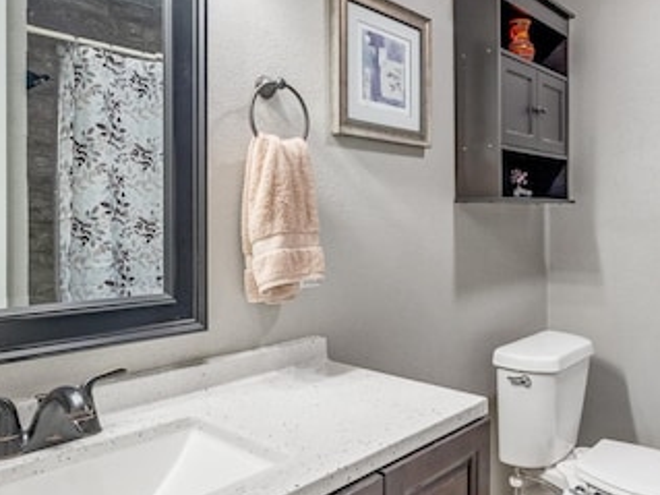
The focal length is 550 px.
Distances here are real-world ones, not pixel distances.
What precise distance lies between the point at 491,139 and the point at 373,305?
0.66 metres

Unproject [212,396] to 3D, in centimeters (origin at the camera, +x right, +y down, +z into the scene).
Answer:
(-22, 29, 116)

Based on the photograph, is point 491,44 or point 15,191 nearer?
point 15,191

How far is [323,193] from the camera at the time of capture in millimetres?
1430

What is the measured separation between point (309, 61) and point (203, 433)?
2.91 feet

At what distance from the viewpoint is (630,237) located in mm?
1992

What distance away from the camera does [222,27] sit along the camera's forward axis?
123 cm

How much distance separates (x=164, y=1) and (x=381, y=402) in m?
0.90

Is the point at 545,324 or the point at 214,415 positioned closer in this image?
the point at 214,415

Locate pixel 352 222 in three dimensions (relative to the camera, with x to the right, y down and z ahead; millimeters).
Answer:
(72, -69, 1502)

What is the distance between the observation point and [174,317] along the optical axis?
1185mm

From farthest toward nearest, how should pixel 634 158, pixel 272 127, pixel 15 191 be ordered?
pixel 634 158 > pixel 272 127 > pixel 15 191

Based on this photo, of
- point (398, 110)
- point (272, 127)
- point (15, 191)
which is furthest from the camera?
point (398, 110)

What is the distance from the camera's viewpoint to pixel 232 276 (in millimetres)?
1270

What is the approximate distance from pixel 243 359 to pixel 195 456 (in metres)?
0.27

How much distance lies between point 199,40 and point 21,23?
0.30 metres

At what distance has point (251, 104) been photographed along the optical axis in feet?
4.19

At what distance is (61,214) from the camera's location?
3.52 feet

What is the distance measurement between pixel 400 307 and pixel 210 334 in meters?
0.61

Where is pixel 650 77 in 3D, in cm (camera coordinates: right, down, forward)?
(121, -64, 190)

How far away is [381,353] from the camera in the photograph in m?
1.58

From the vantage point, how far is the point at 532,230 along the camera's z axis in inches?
84.7

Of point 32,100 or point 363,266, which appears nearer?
point 32,100
